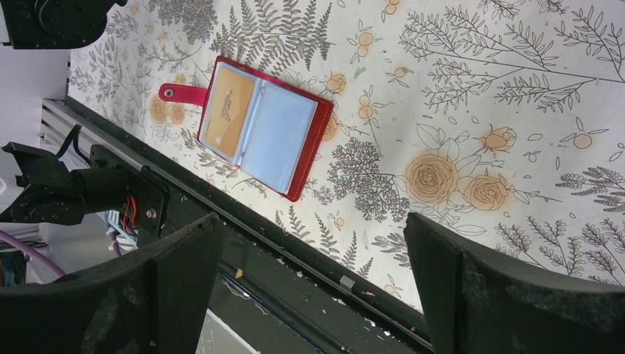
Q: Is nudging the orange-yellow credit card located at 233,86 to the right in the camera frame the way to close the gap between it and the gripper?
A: yes
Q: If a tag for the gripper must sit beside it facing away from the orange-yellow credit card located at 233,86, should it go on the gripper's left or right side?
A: right
